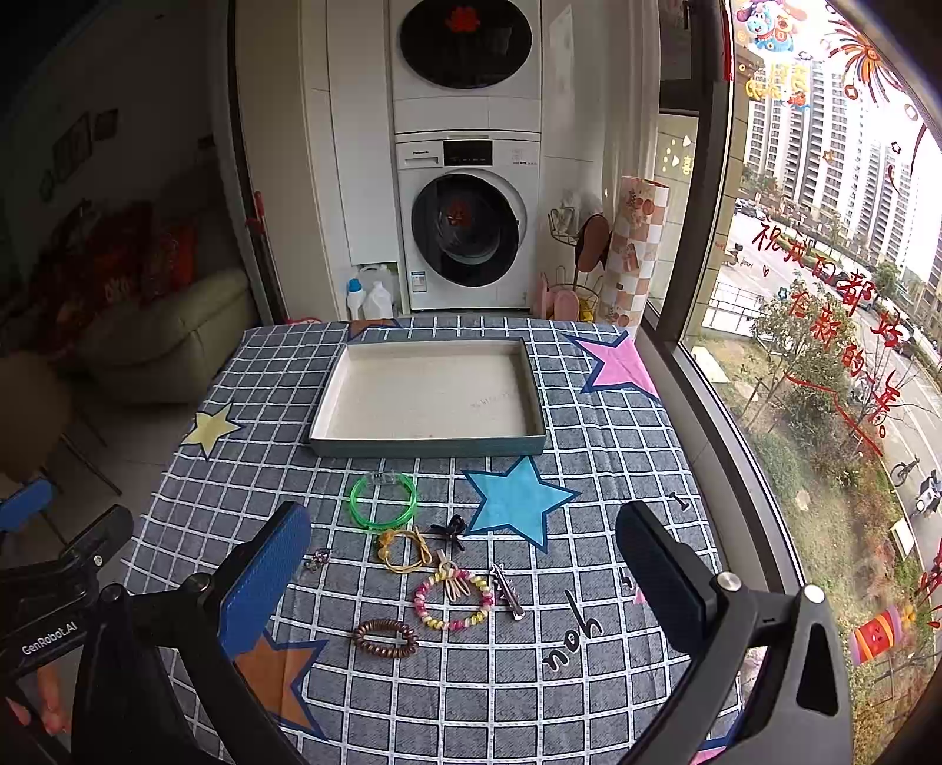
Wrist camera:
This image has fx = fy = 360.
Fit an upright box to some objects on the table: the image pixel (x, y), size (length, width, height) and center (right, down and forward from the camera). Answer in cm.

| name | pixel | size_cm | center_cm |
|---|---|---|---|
| beaded bracelet | [358, 635] | [5.7, 3.7, 1.7] | [-7.7, 23.1, 26.2] |
| shallow rectangular box | [457, 397] | [30.9, 22.6, 3.5] | [-6.0, 1.1, 50.4] |

